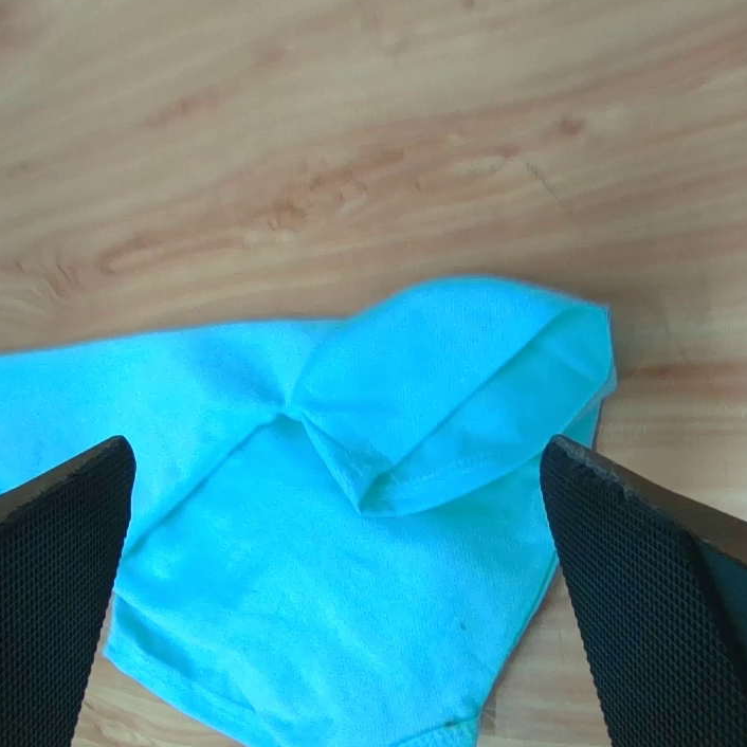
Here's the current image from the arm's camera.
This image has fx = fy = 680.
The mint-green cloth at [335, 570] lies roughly 182 mm from the fingertips.
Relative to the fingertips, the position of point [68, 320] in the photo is higher.
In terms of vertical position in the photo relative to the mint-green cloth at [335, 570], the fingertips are further up.
